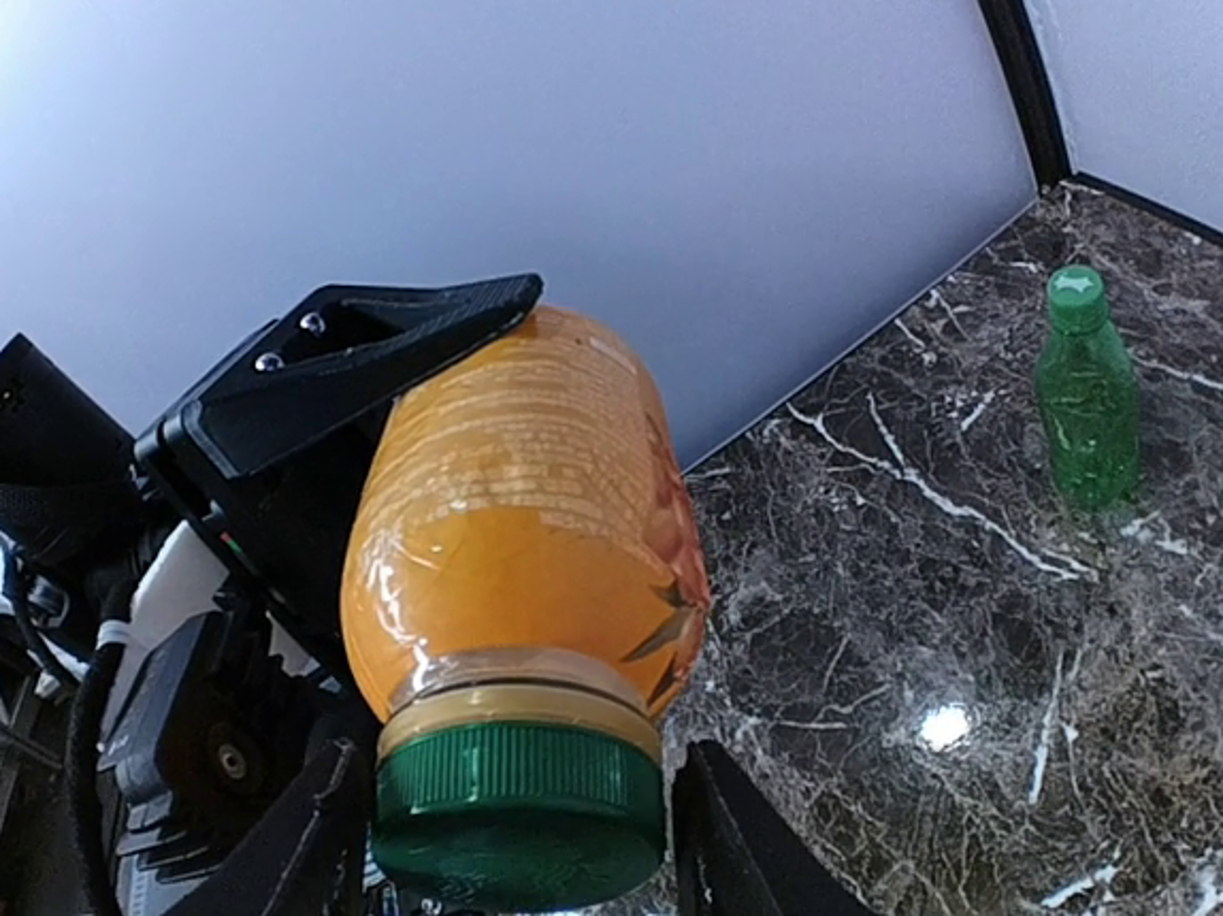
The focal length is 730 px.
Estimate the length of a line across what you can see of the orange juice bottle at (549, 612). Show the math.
Actual size ≈ 5.8 cm
Edges: (346, 576), (700, 640)
Size in pixels = √((700 − 346)² + (640 − 576)²) = 360 px
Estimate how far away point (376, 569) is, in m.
0.11
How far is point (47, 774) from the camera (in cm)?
258.1
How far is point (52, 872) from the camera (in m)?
2.03
